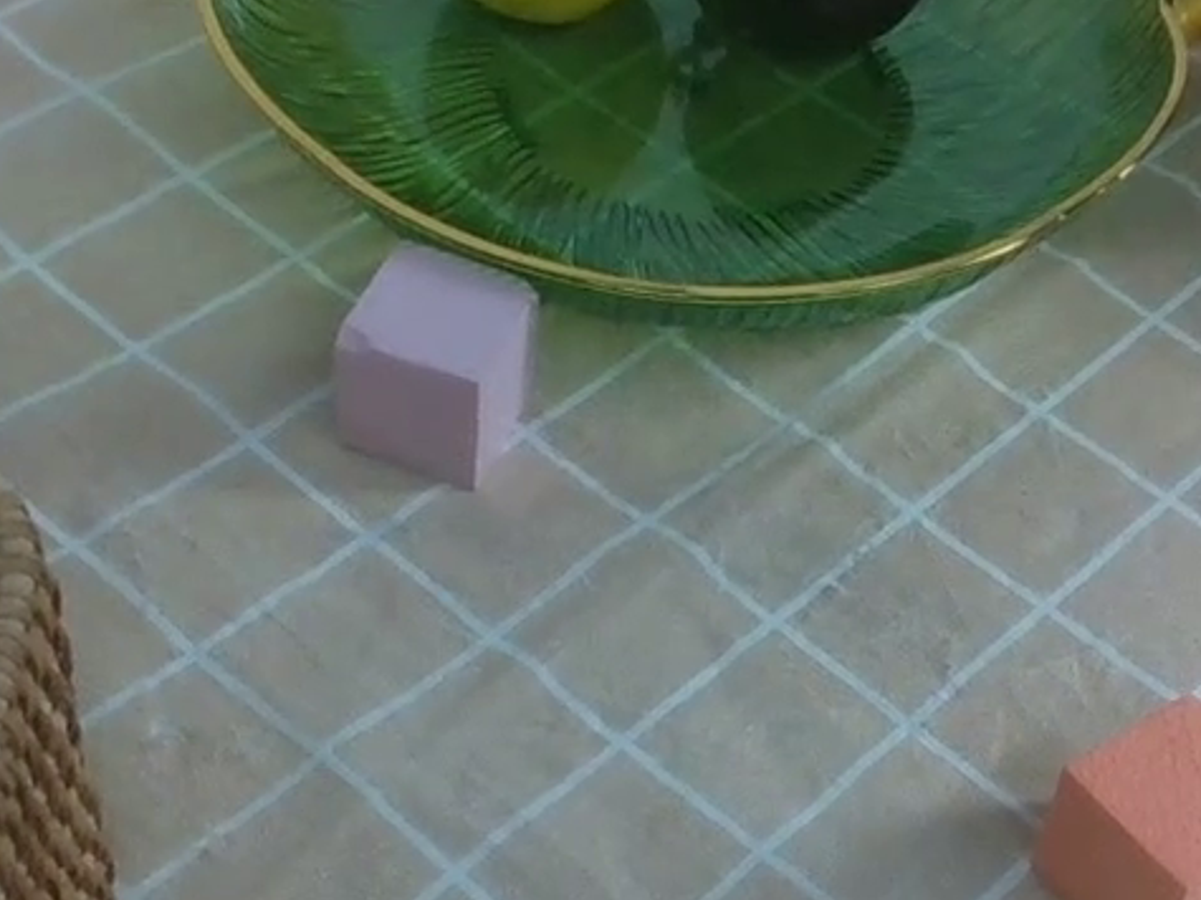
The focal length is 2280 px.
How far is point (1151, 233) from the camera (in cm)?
62.4
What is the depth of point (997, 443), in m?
0.566
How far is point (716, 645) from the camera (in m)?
0.515
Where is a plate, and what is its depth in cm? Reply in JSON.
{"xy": [754, 193], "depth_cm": 59.9}
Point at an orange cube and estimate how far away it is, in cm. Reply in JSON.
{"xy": [1169, 825], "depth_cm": 44.7}
